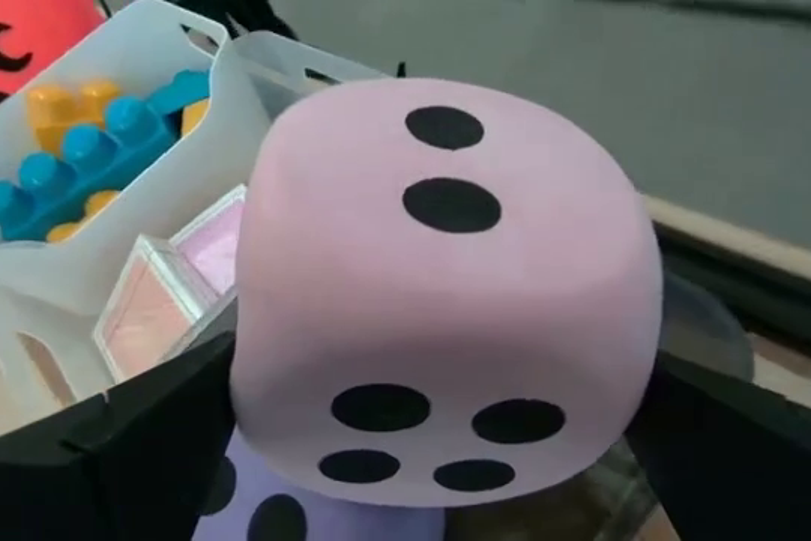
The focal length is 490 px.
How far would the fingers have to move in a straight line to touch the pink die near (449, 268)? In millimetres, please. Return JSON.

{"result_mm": 46}

